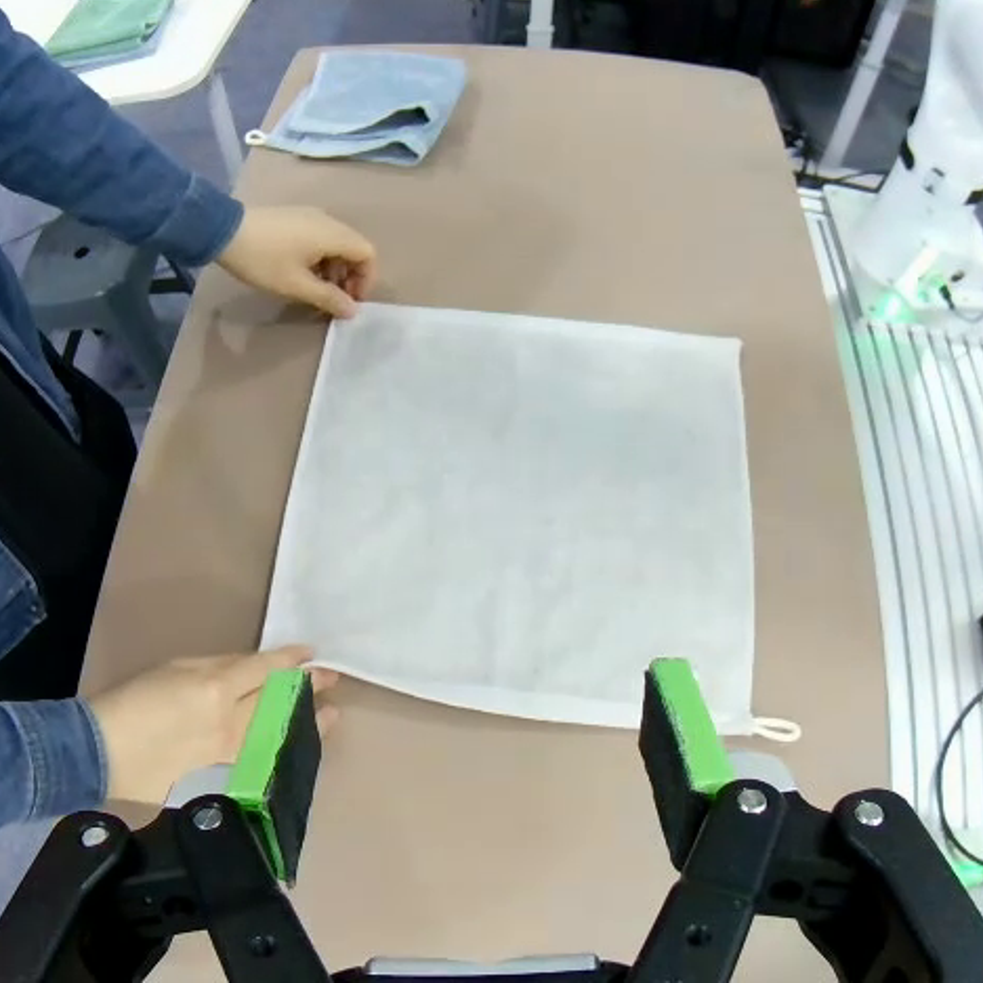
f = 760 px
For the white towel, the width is 0.356 meters.
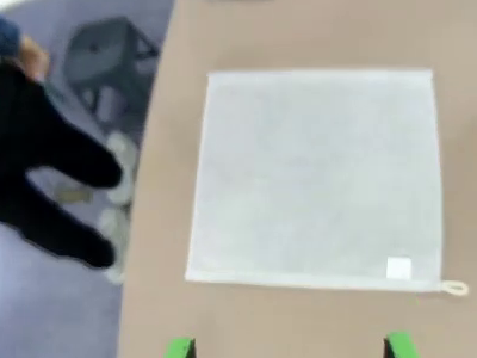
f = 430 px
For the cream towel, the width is 0.353 meters.
